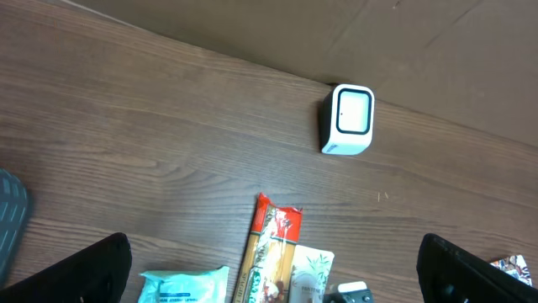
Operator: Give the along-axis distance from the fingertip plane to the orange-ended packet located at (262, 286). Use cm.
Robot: Around 22.1 cm.
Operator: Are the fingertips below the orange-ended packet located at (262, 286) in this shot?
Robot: No.
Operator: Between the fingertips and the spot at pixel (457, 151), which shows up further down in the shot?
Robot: The fingertips.
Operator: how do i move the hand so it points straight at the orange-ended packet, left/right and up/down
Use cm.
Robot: 1.3 cm to the left, 30.6 cm down.
